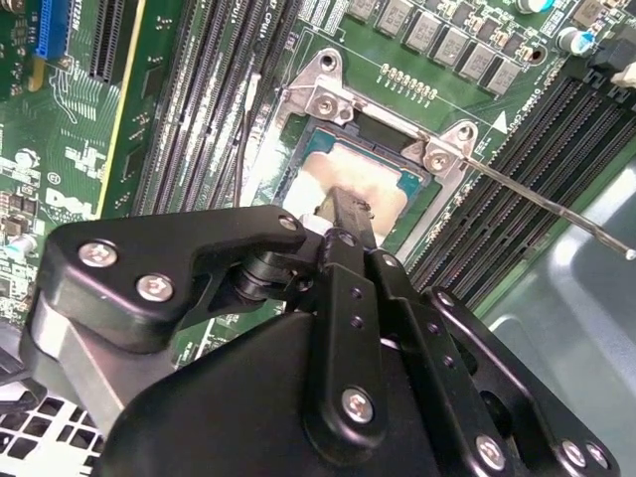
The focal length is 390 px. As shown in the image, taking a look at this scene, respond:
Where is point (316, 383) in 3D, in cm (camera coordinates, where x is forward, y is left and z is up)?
(6.6, 0.0, -2.5)

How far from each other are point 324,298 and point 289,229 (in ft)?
0.091

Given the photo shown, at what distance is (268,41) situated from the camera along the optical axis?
0.430ft

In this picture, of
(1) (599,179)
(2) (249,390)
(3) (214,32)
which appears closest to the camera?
(2) (249,390)

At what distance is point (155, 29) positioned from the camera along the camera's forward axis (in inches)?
4.38

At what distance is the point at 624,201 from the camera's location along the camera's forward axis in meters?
0.152

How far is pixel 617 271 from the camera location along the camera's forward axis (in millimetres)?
143

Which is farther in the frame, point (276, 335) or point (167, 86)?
point (167, 86)

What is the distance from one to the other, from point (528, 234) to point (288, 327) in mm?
130

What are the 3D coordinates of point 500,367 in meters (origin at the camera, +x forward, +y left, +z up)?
(0.099, -0.047, -0.033)

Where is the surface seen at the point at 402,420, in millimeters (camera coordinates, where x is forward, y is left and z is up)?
(71, -16, -34)

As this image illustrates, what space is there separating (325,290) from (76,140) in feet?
0.408

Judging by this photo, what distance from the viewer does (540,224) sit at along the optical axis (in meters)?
0.163

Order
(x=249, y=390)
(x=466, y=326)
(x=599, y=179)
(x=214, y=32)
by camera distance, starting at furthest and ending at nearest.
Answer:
(x=599, y=179) → (x=214, y=32) → (x=466, y=326) → (x=249, y=390)

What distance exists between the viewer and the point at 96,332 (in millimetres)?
66

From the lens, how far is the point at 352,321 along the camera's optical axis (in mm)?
82

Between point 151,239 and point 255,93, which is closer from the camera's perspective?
point 151,239

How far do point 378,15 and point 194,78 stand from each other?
0.215 feet

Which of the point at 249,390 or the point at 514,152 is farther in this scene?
the point at 514,152

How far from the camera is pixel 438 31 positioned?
12.4 centimetres

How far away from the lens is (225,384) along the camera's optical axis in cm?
6.2

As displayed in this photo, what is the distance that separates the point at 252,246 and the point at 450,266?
110 millimetres

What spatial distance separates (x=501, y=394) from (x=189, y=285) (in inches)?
3.10
